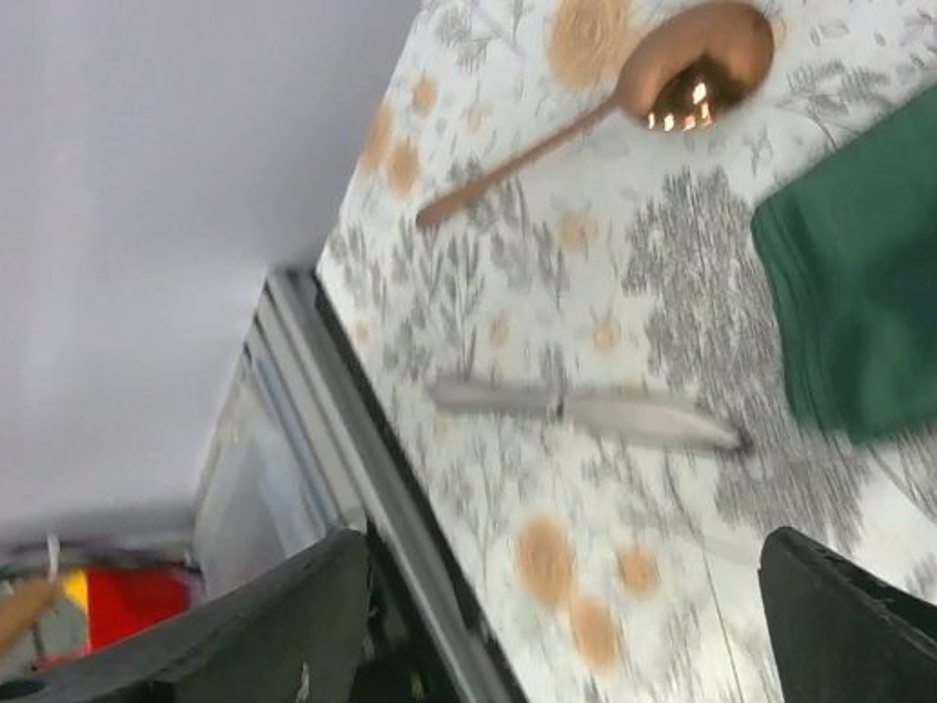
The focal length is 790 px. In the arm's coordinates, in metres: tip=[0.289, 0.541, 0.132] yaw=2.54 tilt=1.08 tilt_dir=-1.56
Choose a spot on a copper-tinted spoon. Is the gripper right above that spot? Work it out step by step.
Copper-tinted spoon: at (681, 62)
Going straight down, the gripper lands at: (876, 486)
Error right in the picture ~ -0.063 m
Error up in the picture ~ 0.139 m
Picture right, in the arm's axes = (cos(yaw), sin(yaw)) = (cos(2.54), sin(2.54)) = (-0.824, 0.566)
Picture up, in the arm's axes = (-sin(yaw), cos(yaw)) = (-0.566, -0.824)
Move = error right * picture right + error up * picture up = -0.063 * (-0.824, 0.566) + 0.139 * (-0.566, -0.824) = (-0.027, -0.150) m
Goal = tip + move = (0.289, 0.541) + (-0.027, -0.150) = (0.262, 0.391) m
Length of the move = sqrt((-0.027)**2 + (-0.150)**2) = 0.152 m
Lined up (within 0.02 m)? 0.152 >= 0.02, so no
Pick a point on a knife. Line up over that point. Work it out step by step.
Knife: at (609, 413)
Going straight down, the gripper lands at: (876, 486)
Error right in the picture ~ -0.108 m
Error up in the picture ~ 0.020 m
Picture right, in the arm's axes = (cos(yaw), sin(yaw)) = (cos(2.54), sin(2.54)) = (-0.824, 0.566)
Picture up, in the arm's axes = (-sin(yaw), cos(yaw)) = (-0.566, -0.824)
Move = error right * picture right + error up * picture up = -0.108 * (-0.824, 0.566) + 0.020 * (-0.566, -0.824) = (0.078, -0.078) m
Goal = tip + move = (0.289, 0.541) + (0.078, -0.078) = (0.367, 0.463) m
Length of the move = sqrt(0.078**2 + (-0.078)**2) = 0.110 m
Lined up already (within 0.02 m)? 0.110 >= 0.02, so no
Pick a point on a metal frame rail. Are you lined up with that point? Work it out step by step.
Metal frame rail: at (391, 527)
Going straight down, the gripper lands at: (876, 486)
Error right in the picture ~ -0.281 m
Error up in the picture ~ -0.046 m
Picture right, in the arm's axes = (cos(yaw), sin(yaw)) = (cos(2.54), sin(2.54)) = (-0.824, 0.566)
Picture up, in the arm's axes = (-sin(yaw), cos(yaw)) = (-0.566, -0.824)
Move = error right * picture right + error up * picture up = -0.281 * (-0.824, 0.566) + (-0.046) * (-0.566, -0.824) = (0.258, -0.121) m
Goal = tip + move = (0.289, 0.541) + (0.258, -0.121) = (0.547, 0.420) m
Length of the move = sqrt(0.258**2 + (-0.121)**2) = 0.285 m
Lined up (within 0.02 m)? 0.285 >= 0.02, so no
